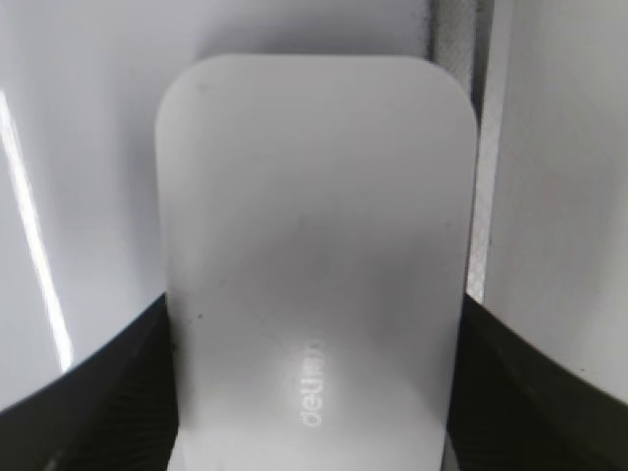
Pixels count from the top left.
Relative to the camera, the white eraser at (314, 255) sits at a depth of 9.6cm.
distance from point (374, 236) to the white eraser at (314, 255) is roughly 1.3cm
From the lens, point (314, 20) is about 11.9cm away.
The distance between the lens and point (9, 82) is 12.6cm.
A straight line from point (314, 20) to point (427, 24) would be 2.7cm long.
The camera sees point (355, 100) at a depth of 8.9cm.
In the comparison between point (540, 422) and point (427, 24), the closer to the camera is point (540, 422).
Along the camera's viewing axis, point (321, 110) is 8.9cm out.
